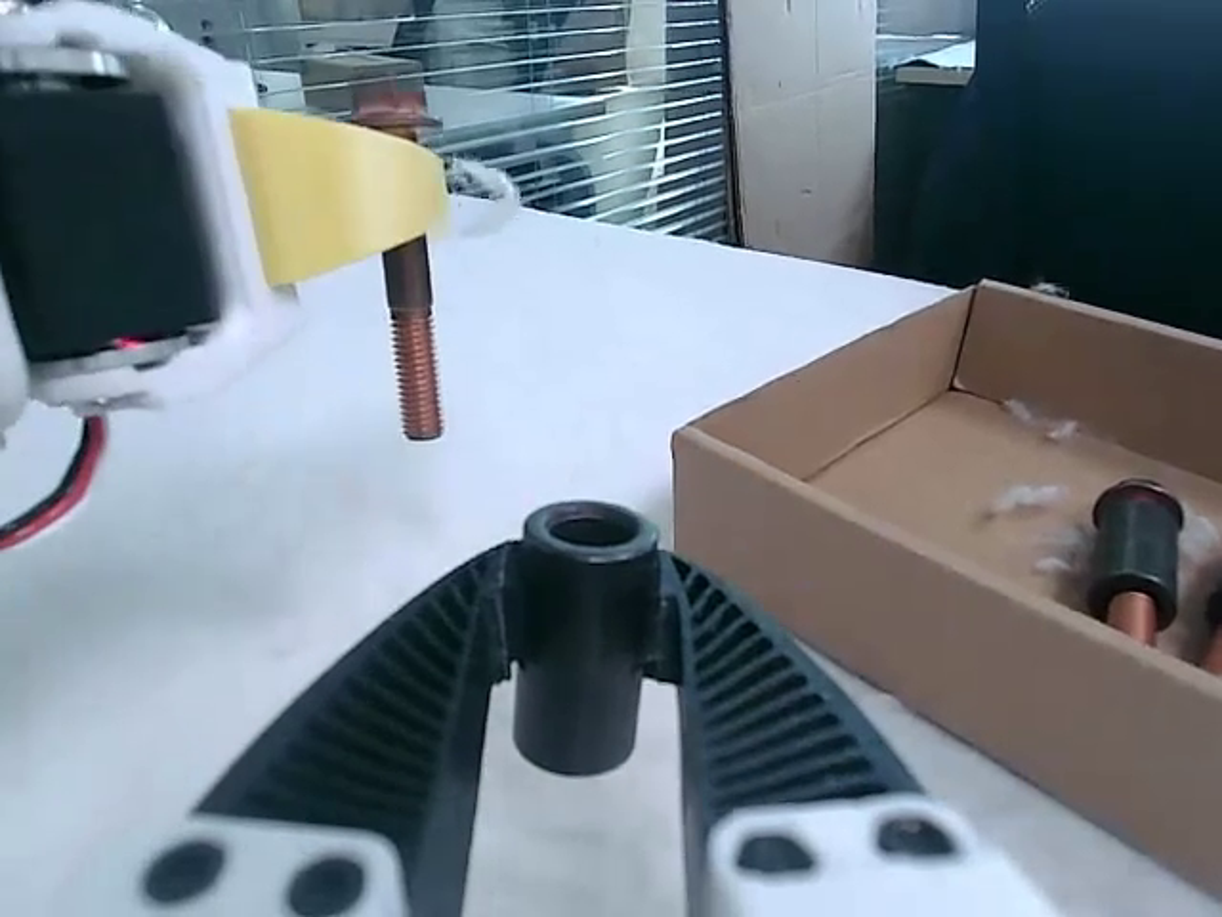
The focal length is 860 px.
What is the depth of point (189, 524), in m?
0.27
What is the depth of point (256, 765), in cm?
8.5
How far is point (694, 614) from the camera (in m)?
0.11
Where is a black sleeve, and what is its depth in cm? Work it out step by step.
Pixel: (577, 640)
Edges: (583, 501), (583, 776)
Span in the image = 776 - 501 = 275 px
Physical span ≈ 4.0 cm
Distance = focal length × physical span / span in the image = 860 × 4.0 / 275 = 12.5 cm
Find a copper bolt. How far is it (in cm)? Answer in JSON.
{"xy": [415, 352], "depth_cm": 18.8}
